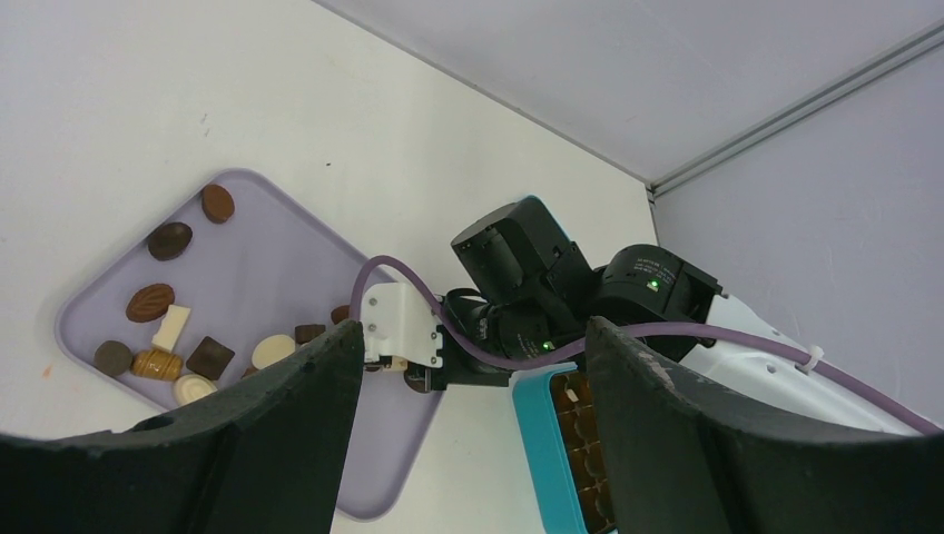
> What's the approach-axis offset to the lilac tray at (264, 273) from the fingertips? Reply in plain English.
Close to 20.0 cm.
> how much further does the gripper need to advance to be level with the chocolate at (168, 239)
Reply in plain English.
Approximately 18.8 cm.
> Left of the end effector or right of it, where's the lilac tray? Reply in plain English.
Hmm, left.
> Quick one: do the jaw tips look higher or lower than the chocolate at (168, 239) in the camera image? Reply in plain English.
In the camera image, the jaw tips appear lower than the chocolate at (168, 239).
